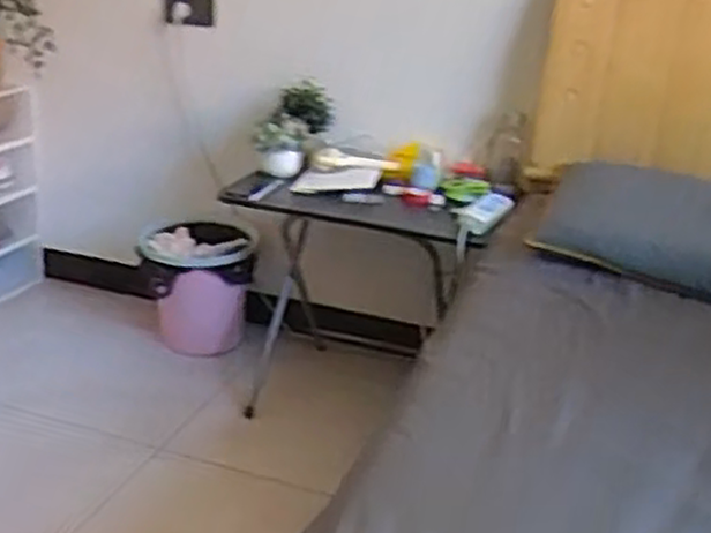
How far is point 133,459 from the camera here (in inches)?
69.31

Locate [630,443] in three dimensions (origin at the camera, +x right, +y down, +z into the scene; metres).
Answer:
(0.311, 0.200, 1.054)

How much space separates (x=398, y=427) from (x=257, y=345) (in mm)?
1085

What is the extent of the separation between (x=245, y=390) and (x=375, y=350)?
1.055ft

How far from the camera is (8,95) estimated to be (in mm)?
2107

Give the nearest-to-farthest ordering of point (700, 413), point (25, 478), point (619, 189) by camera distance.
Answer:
point (700, 413) → point (619, 189) → point (25, 478)

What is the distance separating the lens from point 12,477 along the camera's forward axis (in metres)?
1.702

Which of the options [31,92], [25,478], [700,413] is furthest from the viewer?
[31,92]

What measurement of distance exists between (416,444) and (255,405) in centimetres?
84.5

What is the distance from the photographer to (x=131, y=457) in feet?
5.780

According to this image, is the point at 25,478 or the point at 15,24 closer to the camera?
the point at 25,478

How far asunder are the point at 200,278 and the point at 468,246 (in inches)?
24.96

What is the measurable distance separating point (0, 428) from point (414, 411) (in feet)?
3.437

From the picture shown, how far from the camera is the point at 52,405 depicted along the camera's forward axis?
72.68 inches

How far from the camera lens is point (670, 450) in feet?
3.410

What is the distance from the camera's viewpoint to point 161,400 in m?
1.870

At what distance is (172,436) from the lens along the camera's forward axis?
5.880 feet

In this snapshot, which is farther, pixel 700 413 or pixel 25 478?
pixel 25 478

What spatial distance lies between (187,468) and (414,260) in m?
0.581

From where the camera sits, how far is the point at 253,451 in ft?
5.741

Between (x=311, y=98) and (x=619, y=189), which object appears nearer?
(x=619, y=189)

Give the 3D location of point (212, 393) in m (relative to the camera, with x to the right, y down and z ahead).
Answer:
(-0.290, 0.260, 1.878)

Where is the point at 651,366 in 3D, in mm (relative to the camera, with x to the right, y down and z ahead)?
(377, 127, 1187)
